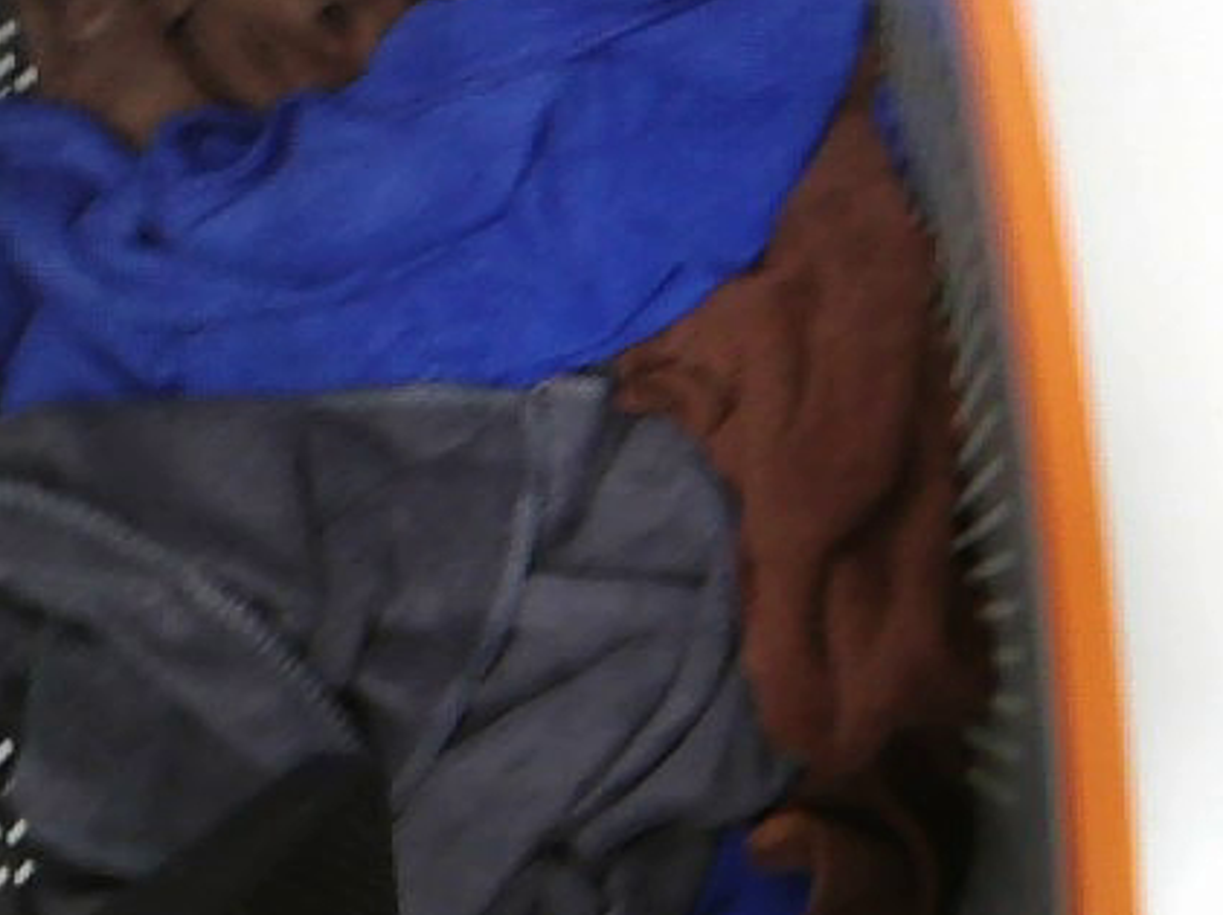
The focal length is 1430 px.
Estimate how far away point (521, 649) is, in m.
0.380
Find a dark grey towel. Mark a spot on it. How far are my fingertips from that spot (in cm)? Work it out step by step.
Where the fingertips would meet: pixel (826, 854), depth ≈ 12.1 cm
Dark grey towel: pixel (474, 585), depth ≈ 38.6 cm
Forward = object depth - fingertip depth = 38.6 - 12.1 = 26.5 cm
Right of the fingertips ≈ -9.5 cm
Down from the fingertips ≈ -0.3 cm
Total distance = √(forward² + right² + down²) = √(26.5² + (-9.5)² + (-0.3)²) = 28.2 cm
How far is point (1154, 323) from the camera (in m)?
0.439
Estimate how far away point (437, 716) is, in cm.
36.5
